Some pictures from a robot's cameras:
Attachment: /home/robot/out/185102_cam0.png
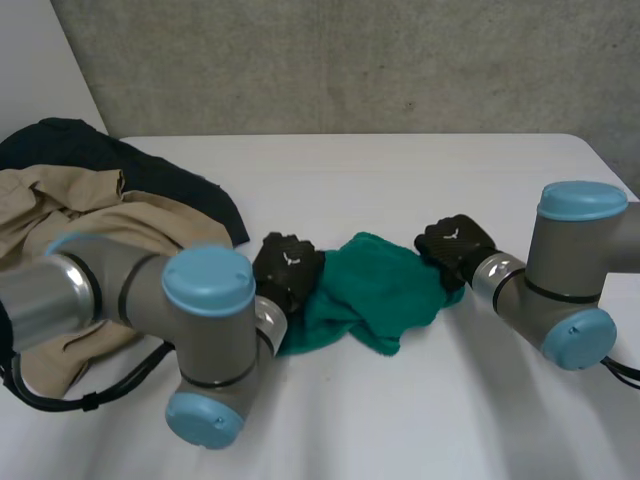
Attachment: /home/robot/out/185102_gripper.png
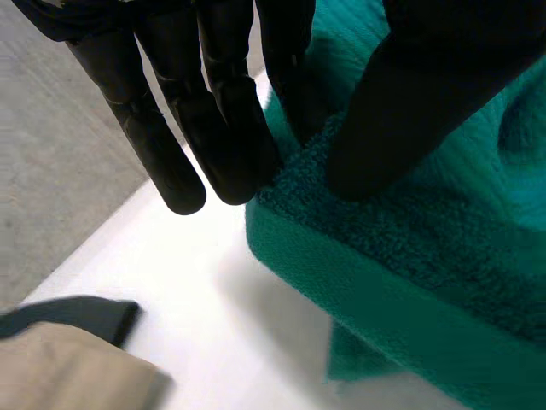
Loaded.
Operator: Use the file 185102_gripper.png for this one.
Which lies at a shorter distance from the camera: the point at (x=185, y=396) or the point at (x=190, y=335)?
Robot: point at (x=185, y=396)
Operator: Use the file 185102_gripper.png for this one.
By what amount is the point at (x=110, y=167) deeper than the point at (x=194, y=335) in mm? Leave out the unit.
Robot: 401
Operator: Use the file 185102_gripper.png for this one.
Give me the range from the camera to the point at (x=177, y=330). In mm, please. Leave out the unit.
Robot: 205
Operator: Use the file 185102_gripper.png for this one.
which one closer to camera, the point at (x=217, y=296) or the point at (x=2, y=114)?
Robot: point at (x=217, y=296)
